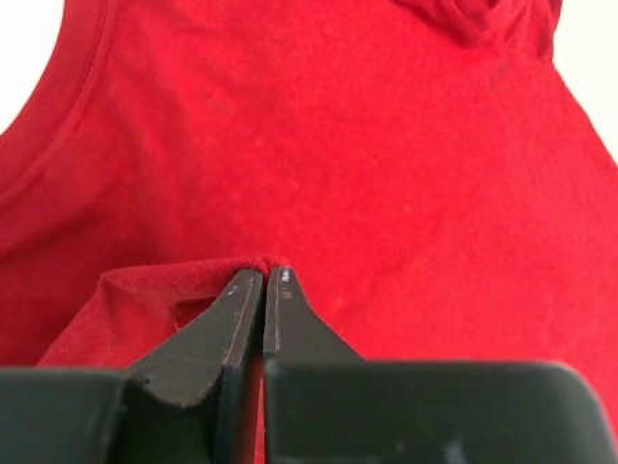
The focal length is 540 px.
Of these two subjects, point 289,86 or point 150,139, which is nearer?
point 150,139

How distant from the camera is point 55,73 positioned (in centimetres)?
23.5

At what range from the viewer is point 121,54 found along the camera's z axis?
0.813ft

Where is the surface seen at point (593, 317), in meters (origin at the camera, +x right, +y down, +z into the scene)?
(0.249, 0.074, 0.478)

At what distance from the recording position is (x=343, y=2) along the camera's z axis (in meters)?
0.306

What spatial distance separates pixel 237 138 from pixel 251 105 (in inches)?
0.78

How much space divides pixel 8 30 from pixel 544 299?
0.414 metres

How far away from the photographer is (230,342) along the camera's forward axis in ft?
0.295

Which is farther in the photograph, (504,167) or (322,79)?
(504,167)

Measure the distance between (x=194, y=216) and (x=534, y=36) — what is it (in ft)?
0.913

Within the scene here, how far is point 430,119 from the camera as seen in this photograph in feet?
1.166

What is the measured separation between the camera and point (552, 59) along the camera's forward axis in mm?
398

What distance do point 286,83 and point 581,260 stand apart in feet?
1.011

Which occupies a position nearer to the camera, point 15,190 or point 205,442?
point 205,442

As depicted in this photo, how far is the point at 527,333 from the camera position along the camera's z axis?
43.7 cm

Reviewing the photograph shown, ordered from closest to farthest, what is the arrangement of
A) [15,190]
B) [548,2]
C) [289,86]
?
[15,190] → [289,86] → [548,2]

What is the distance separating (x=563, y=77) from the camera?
0.405 meters

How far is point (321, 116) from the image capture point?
0.314 meters

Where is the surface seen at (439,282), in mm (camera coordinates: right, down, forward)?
(91, 35, 383)

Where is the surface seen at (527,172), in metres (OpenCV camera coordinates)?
(0.165, -0.046, 0.411)

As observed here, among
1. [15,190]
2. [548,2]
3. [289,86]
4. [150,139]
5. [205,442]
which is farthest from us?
[548,2]

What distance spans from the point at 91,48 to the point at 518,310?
0.356 meters

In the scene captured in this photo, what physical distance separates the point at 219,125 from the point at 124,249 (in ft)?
0.266
